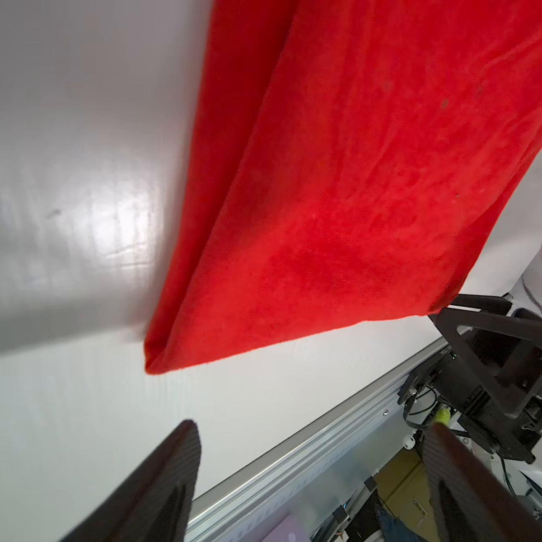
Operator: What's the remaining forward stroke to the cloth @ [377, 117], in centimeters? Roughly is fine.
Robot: 6 cm along the approach axis.
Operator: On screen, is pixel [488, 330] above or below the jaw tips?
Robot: Pixel [488, 330] appears above the jaw tips in the photo.
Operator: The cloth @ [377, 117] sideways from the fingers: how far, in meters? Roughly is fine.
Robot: Estimate: 0.03 m right.
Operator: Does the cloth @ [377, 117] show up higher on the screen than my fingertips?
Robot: Yes.
